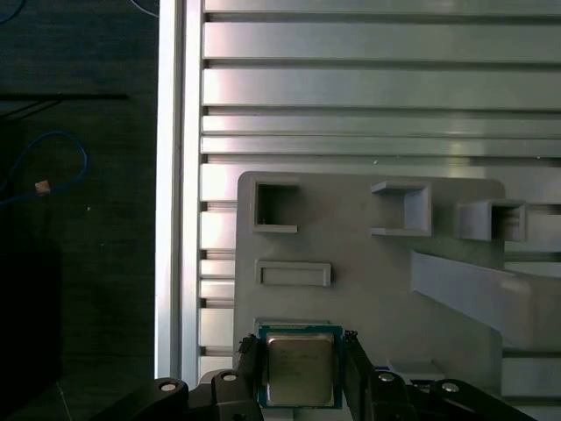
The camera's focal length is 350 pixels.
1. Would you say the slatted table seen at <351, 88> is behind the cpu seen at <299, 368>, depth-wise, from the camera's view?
Yes.
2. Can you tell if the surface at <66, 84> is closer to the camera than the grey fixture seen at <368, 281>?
No.
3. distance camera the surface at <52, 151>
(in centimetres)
116.0 centimetres.
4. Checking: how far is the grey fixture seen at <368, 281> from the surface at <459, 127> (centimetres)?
15.0 centimetres.
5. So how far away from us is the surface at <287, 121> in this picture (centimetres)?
28.9 centimetres.
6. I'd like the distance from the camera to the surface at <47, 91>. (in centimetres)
115.9 centimetres.
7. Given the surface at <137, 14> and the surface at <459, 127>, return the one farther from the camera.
The surface at <137, 14>.
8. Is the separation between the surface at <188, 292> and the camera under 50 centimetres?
Yes.
